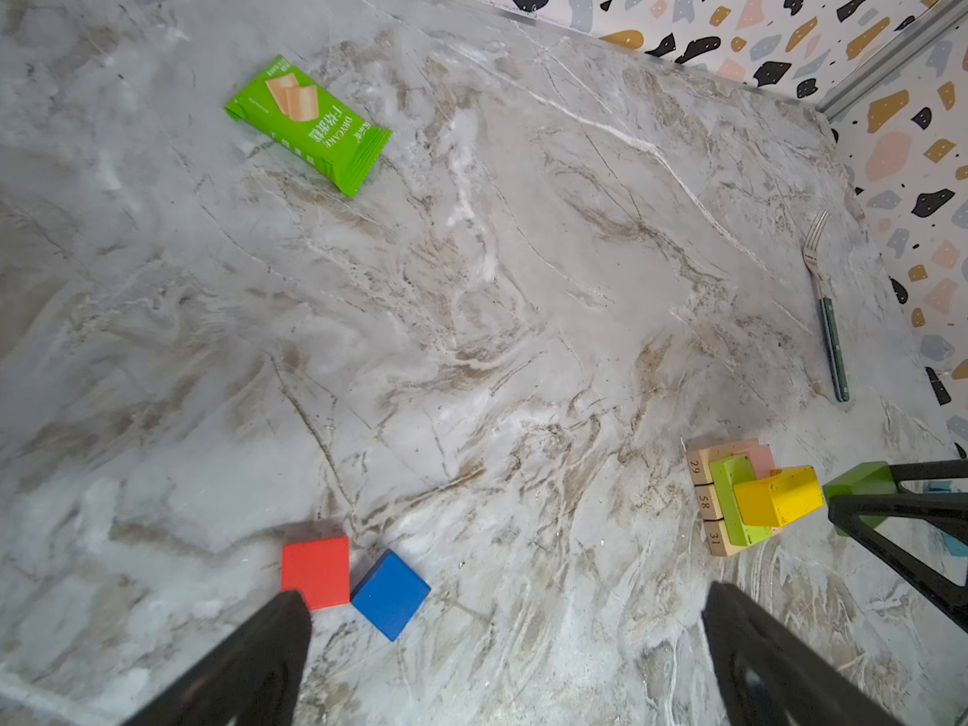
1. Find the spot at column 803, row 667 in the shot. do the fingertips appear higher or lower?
Higher
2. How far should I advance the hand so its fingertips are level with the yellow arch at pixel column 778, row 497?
15.9 cm
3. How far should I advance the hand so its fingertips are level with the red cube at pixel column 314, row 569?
8.1 cm
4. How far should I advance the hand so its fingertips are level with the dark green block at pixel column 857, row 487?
13.3 cm
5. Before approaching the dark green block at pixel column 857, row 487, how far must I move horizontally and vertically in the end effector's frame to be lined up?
Right: 21.6 cm, down: 7.9 cm
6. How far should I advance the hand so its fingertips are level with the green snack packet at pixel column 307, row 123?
23.6 cm
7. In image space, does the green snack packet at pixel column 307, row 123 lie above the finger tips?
Yes
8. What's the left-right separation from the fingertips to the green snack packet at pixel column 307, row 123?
Left: 12.3 cm
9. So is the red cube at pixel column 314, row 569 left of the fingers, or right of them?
Left
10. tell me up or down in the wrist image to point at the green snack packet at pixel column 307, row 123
Up
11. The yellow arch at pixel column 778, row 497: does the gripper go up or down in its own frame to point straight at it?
Down
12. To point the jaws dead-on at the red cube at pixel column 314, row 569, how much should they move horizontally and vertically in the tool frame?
Left: 9.4 cm, down: 7.9 cm
